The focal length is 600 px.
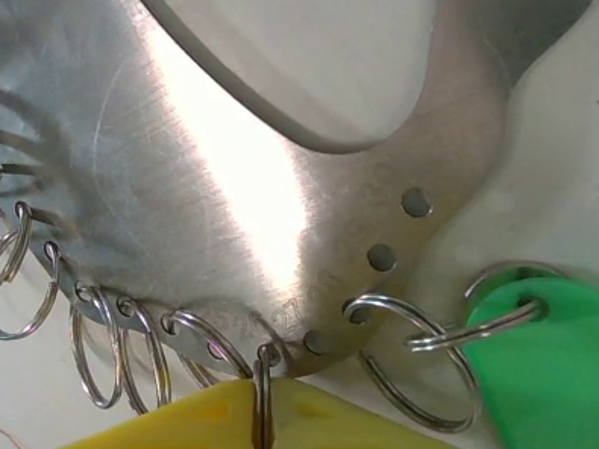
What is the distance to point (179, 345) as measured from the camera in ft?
0.352

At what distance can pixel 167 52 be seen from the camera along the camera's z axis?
0.295 feet

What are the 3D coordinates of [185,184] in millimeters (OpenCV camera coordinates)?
(-19, -7, 97)

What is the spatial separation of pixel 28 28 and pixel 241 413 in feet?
0.240

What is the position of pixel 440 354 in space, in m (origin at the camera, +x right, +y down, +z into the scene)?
(0.021, 0.019, 0.091)

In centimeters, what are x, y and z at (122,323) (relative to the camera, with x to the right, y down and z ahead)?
(-3.3, 1.9, 11.0)

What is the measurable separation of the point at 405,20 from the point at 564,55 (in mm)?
20

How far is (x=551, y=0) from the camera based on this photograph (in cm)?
7.1

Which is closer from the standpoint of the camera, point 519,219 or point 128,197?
point 519,219

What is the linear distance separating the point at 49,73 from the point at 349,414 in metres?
0.074

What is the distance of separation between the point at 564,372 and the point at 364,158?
0.128 feet

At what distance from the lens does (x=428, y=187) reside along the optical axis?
0.083 m

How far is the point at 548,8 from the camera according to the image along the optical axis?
0.233 ft

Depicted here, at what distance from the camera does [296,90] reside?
85mm

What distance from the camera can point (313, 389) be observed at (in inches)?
3.41

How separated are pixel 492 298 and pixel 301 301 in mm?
29

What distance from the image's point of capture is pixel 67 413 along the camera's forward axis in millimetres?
129

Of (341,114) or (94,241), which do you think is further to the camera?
(94,241)

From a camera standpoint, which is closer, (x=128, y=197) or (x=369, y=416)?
(x=369, y=416)

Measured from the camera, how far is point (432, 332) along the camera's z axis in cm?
8.8
